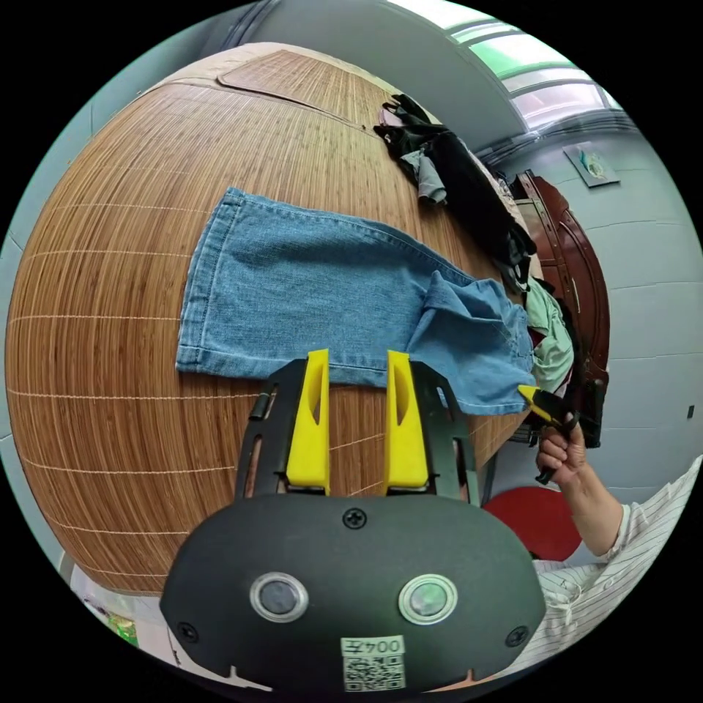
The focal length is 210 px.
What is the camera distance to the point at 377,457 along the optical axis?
1.146 ft

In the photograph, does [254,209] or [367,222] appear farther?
[367,222]

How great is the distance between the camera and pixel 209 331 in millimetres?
212

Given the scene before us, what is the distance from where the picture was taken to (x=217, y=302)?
8.57 inches

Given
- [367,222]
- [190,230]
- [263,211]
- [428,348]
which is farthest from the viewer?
[428,348]

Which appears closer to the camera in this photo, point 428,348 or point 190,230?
point 190,230

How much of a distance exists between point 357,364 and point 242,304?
7.48 inches

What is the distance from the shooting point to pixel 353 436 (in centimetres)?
32.4

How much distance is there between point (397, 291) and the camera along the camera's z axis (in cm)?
38.6

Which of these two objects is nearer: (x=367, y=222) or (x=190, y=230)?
(x=190, y=230)

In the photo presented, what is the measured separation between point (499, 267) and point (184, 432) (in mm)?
1300

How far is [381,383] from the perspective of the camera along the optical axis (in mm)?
350

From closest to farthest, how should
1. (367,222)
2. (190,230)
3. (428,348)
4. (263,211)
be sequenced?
(190,230) < (263,211) < (367,222) < (428,348)

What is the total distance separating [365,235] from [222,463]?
40.9 cm

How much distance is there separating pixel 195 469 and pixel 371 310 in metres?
0.359

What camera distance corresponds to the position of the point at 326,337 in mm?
302

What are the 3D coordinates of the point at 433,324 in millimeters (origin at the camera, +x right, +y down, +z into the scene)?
(169, -72, 410)

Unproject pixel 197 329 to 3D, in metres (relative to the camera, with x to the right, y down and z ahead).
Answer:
(-0.185, -0.034, 0.201)

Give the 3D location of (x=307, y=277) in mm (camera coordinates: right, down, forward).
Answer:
(-68, -120, 289)

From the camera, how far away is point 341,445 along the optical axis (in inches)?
12.26

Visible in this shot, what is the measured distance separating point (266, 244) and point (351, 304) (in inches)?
6.36

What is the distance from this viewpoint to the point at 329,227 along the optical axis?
29.1 cm

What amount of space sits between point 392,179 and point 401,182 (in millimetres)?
39
